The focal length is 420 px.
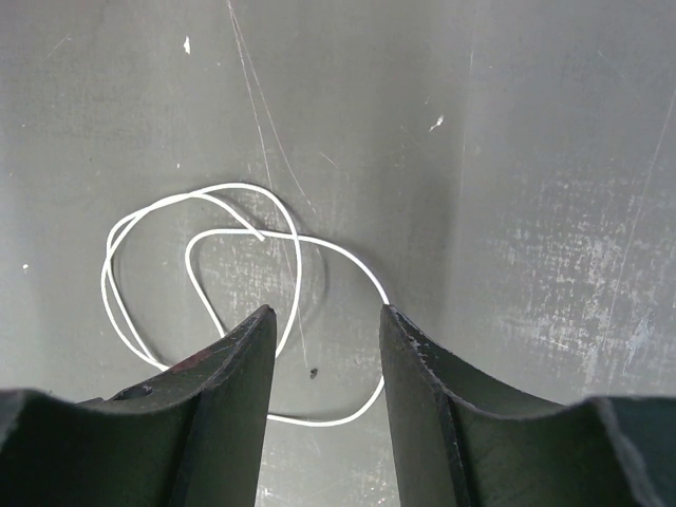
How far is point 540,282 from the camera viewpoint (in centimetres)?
15.8

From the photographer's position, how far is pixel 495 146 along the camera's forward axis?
6.01 inches

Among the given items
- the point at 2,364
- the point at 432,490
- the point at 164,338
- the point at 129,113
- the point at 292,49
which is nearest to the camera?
the point at 432,490

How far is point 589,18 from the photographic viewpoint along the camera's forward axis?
0.136m

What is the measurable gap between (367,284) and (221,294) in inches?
2.87

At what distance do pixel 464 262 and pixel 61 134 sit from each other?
206 millimetres

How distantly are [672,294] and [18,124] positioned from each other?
1.008 feet

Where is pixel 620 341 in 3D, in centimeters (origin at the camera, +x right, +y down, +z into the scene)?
(10.7, 3.2, 15.4)

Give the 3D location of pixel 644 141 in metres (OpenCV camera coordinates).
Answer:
(0.104, -0.039, 0.139)

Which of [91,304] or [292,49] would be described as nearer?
[292,49]

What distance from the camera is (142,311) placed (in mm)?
218

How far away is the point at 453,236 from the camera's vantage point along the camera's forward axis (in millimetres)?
164

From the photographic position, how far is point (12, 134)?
0.716ft

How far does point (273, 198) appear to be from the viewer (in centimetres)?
18.2

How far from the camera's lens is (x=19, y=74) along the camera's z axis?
20.8cm

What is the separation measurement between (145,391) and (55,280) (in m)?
0.201

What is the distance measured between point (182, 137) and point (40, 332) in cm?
15.5

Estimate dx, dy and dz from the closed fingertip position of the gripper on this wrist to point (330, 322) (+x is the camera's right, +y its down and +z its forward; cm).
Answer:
(0.0, 1.0, 3.8)

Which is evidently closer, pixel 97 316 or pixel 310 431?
pixel 310 431

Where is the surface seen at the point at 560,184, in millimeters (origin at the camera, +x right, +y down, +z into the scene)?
(81, -26, 149)

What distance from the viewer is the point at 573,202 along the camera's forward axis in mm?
149

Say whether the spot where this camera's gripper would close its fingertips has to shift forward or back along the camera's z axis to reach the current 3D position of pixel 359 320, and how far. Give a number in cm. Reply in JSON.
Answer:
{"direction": "forward", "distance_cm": 3.4}

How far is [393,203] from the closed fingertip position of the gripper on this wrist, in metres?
0.053

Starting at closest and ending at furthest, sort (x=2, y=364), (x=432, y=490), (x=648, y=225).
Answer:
(x=432, y=490), (x=648, y=225), (x=2, y=364)

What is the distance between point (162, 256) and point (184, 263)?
0.013 m

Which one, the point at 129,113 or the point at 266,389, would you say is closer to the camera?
the point at 266,389

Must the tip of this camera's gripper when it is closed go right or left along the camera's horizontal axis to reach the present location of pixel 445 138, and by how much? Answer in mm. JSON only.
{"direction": "right", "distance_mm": 45}
